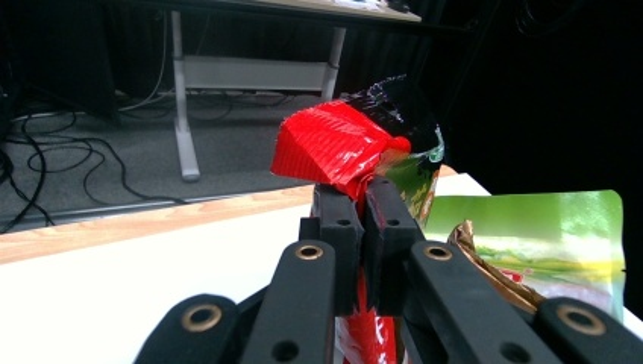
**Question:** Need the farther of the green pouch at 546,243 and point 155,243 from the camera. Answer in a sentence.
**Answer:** The more distant is point 155,243.

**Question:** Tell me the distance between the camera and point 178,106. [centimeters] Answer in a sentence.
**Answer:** Its depth is about 152 centimeters.

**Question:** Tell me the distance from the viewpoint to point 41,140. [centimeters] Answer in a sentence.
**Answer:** The depth is 140 centimeters.

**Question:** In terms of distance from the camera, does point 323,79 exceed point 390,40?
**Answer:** nope

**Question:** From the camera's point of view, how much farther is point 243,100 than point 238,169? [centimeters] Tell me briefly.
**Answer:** About 50 centimeters.

